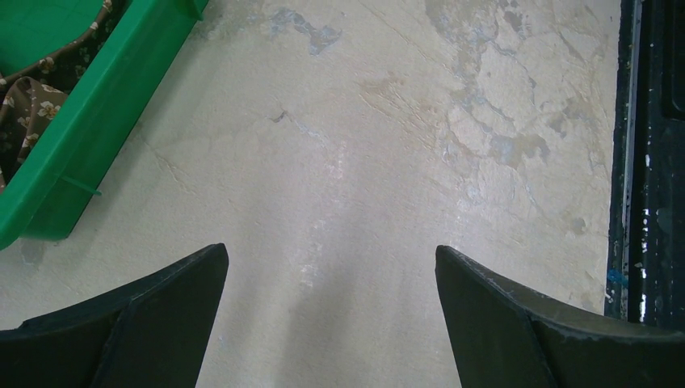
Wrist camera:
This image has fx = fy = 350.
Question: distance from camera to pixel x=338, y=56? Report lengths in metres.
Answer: Approx. 0.278 m.

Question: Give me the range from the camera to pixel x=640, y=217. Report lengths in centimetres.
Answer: Approx. 25.5 cm.

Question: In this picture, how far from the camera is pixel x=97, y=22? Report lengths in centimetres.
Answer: Approx. 23.2 cm.

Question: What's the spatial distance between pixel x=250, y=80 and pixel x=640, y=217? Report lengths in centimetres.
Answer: Approx. 31.0 cm.

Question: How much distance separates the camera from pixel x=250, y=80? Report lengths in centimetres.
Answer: Approx. 26.6 cm.

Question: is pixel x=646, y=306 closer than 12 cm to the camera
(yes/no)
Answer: No.

